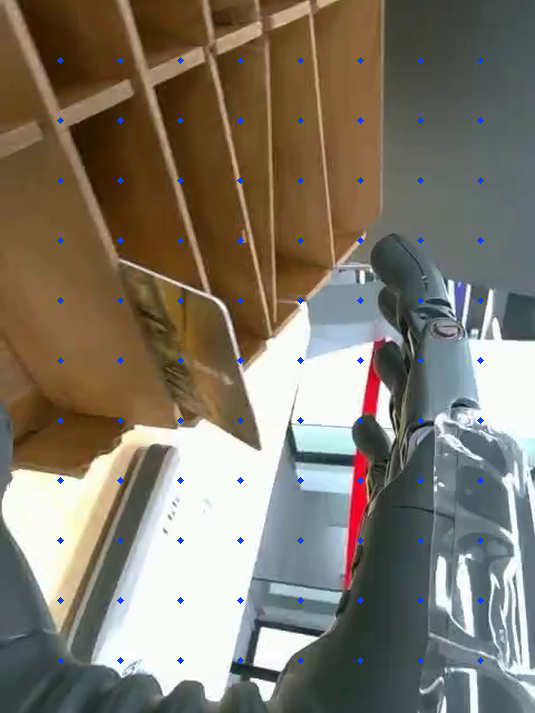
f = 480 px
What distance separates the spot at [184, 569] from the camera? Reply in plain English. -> Somewhere near 29.3 cm.
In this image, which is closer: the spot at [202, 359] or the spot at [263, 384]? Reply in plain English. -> The closer one is the spot at [202, 359].
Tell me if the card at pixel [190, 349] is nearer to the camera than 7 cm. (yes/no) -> No
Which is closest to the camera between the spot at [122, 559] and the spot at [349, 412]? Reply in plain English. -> The spot at [122, 559] is closer.
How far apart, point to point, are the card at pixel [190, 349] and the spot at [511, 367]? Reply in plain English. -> roughly 404.3 cm
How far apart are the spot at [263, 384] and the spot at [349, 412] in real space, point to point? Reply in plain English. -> roughly 319.2 cm
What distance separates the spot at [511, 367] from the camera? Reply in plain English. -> Looks like 369.8 cm.
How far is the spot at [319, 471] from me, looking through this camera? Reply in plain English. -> Looks like 416.7 cm.
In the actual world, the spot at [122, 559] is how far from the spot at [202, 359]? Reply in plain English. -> They're about 16.8 cm apart.
